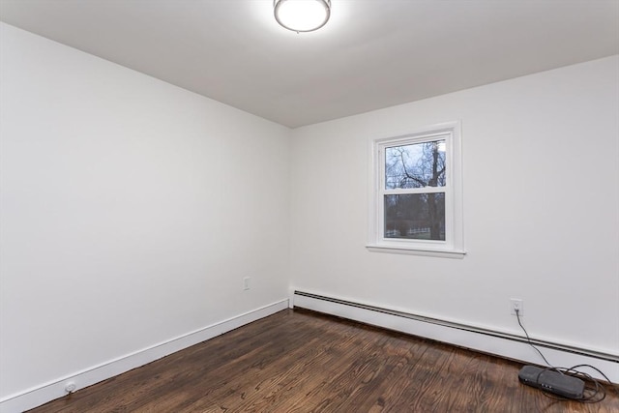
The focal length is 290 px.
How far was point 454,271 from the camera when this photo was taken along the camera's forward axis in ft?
9.03

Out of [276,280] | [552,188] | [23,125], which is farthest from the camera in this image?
[276,280]

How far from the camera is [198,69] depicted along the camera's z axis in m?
2.35

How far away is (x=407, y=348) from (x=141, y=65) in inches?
129

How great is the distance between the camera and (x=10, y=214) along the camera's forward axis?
1.79 meters

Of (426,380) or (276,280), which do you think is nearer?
(426,380)

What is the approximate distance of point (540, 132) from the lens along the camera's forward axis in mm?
2385

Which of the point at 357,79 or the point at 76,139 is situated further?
the point at 357,79

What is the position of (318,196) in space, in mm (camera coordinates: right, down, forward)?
(117, -123, 3711)

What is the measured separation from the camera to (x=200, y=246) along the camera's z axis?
2.85m

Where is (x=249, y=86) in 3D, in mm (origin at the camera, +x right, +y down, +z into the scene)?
(-553, -1097, 2672)

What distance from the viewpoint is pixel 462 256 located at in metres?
2.71

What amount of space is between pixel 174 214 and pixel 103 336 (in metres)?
1.06

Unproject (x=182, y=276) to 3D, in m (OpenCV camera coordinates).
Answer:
(-1.17, 0.64, 2.69)

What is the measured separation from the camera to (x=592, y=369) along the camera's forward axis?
214 centimetres

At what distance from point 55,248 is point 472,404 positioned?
2.93 metres

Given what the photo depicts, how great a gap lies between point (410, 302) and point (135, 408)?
244 centimetres

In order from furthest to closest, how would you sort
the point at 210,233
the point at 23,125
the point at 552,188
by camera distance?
the point at 210,233
the point at 552,188
the point at 23,125

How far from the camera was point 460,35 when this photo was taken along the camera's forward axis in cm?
189

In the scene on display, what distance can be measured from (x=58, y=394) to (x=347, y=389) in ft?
6.35

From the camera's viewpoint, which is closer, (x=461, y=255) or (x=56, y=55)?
(x=56, y=55)

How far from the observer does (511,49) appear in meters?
2.04

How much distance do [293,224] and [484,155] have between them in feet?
7.63
